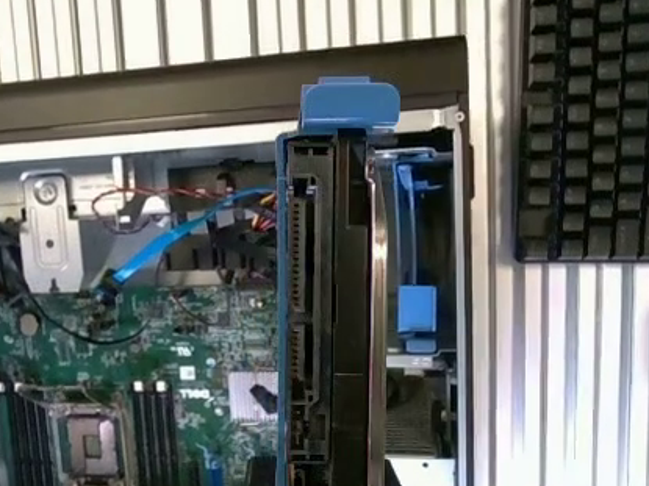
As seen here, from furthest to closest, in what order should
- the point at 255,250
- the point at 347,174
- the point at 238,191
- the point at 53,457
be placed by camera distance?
the point at 53,457 → the point at 238,191 → the point at 255,250 → the point at 347,174

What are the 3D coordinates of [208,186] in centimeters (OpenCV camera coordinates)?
(-7.9, -3.8, 41.9)

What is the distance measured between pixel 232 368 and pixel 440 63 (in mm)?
302

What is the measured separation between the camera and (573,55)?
17.76 inches

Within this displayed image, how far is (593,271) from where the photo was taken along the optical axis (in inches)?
19.55

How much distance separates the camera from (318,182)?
0.120 m

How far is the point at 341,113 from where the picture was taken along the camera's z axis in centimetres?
12.0

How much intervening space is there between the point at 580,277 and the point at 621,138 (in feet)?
0.359

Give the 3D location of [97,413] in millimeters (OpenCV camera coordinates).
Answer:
(-203, 153, 527)

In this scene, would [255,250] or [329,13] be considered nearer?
[255,250]

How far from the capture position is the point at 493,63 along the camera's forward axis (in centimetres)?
49.4

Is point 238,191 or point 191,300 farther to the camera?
point 191,300

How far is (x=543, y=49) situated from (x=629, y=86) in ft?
0.213

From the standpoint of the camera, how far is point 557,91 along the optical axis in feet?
1.520

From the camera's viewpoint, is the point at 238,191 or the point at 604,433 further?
the point at 604,433

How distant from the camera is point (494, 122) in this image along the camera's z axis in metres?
0.497

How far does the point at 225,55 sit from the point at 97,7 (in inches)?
4.85

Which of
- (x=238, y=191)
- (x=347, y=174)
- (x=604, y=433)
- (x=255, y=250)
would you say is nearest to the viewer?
(x=347, y=174)

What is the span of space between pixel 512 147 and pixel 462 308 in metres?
0.204

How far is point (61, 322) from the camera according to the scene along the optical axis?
529mm

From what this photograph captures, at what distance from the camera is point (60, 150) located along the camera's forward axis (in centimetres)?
36.0

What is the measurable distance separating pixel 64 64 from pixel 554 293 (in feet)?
1.501

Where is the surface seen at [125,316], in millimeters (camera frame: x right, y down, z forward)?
(-173, 64, 521)
